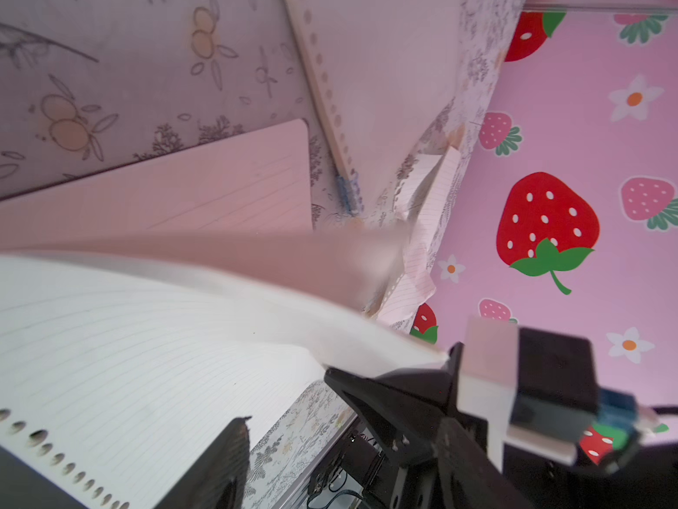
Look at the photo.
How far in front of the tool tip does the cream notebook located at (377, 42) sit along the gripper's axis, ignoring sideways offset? Roughly 16.7 cm.
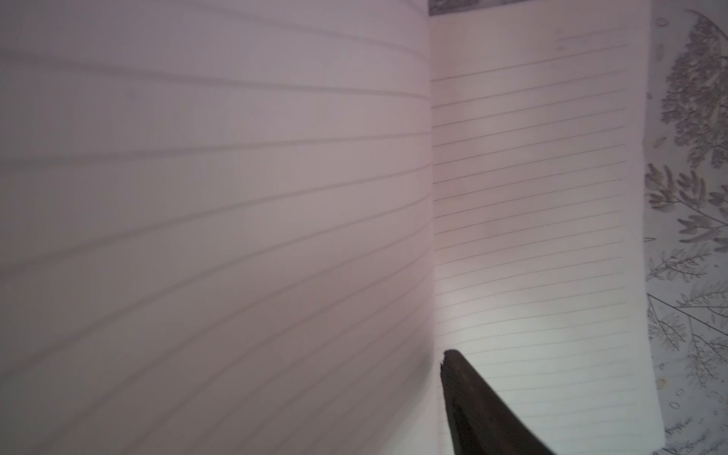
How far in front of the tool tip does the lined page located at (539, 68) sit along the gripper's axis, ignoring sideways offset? Roughly 6.6 cm.
